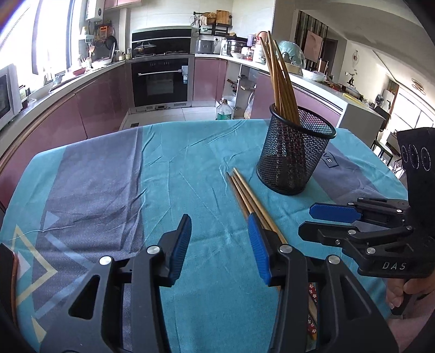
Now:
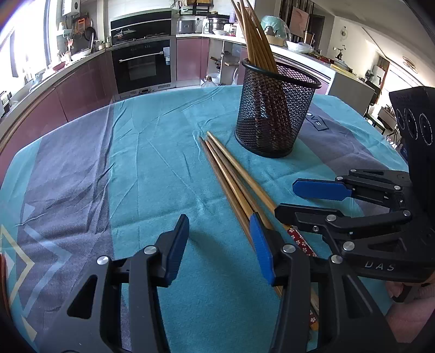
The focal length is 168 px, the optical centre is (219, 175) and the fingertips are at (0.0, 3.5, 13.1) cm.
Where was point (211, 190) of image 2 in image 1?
[237, 222]
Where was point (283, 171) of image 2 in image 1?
[297, 207]
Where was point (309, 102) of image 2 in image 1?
[324, 148]
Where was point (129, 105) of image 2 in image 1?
[157, 131]
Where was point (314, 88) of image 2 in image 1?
[330, 138]
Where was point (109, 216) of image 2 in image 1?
[144, 238]
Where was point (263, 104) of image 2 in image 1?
[284, 148]
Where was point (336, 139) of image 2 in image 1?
[345, 176]
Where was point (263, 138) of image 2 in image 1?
[282, 176]
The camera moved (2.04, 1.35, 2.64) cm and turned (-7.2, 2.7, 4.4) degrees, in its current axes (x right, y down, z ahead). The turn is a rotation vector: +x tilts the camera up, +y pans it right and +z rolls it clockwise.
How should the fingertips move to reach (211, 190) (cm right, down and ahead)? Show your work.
Match in image 1: (237, 222)
Lens distortion: too large to triangulate
Estimated depth ≈ 15.1 cm
Right of the camera = (x - centre x) * depth / focal length = (211 - 219) * 15.1 / 168 = -0.7 cm
Down from the camera = (y - centre y) * depth / focal length = (190 - 175) * 15.1 / 168 = 1.3 cm
Offset = (right, down, depth) - fingertips = (-0.7, 1.3, 15.1) - (0.0, 3.5, 13.1) = (-0.7, -2.2, 2.0) cm
If I closed now, would that point be between the fingertips? no
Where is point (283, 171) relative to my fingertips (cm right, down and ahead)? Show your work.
Match in image 1: (297, 207)
Lens distortion: small
With the camera's turn undone = (297, 207) rotated by (7.2, -2.7, -4.4) degrees = (288, 180)
Shift in y = 180 - 171 = 9 px, too small to triangulate
Estimated depth ≈ 17.6 cm
Right of the camera ≈ 7.1 cm
Down from the camera ≈ -0.4 cm
Offset = (right, down, depth) - fingertips = (7.1, -0.4, 17.6) - (0.0, 3.5, 13.1) = (7.1, -3.9, 4.5) cm
If I closed now, would that point be between the fingertips? no
